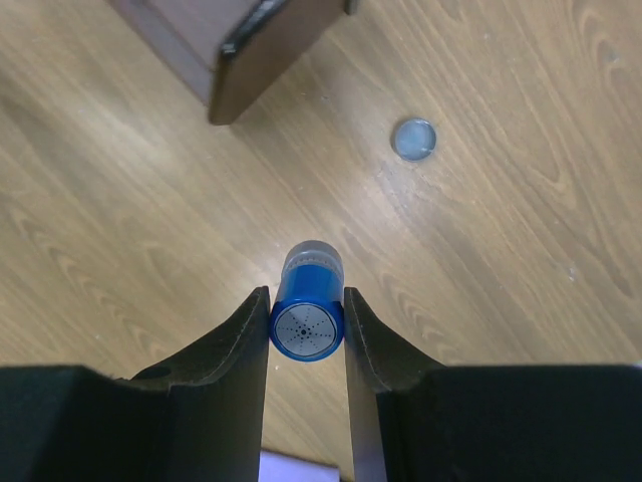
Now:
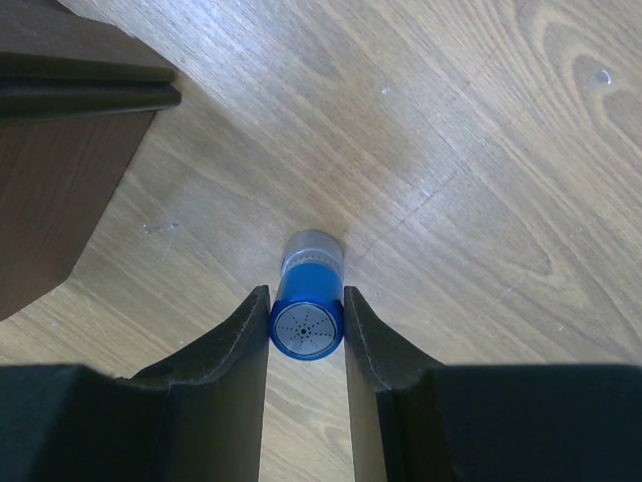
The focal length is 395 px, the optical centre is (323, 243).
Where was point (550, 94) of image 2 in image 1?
[581, 61]
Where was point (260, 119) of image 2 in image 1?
[404, 37]
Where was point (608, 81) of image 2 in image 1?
[615, 61]
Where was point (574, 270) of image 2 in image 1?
[572, 182]
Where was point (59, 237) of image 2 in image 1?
[267, 77]
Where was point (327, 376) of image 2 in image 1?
[397, 232]
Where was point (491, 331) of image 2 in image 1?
[512, 217]
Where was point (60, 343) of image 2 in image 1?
[207, 174]
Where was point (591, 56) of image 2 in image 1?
[609, 42]
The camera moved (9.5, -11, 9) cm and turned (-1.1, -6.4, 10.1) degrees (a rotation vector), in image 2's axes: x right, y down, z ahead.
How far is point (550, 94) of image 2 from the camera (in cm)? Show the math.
In image 1: (581, 61)
Lens distortion: small
Without the rotation = (581, 61) rotated by (1.1, 6.4, -10.1) degrees = (611, -14)
Parallax in y = -14 − 94 = -108 px
Pixels from centre = -14 − 243 = -257 px
Depth = (focal length × move down − pixels from centre × move ahead) / parallax = (395 × (-11) − (-257) × 9) / (-108) = (-4345 − (-2313)) / (-108) = -2032 / (-108) = 18.8 cm
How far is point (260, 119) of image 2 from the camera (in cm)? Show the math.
In image 1: (404, 37)
Lens distortion: small
Without the rotation = (404, 37) rotated by (1.1, 6.4, -10.1) degrees = (412, 7)
Parallax in x = 412 − 260 = 152 px
Pixels from centre = 412 − 323 = 89 px
Depth = (focal length × move right − pixels from centre × move ahead) / parallax = (395 × 9.5 − 89 × 9) / 152 = (3752.5 − 801) / 152 = 2951.5 / 152 = 19.4 cm
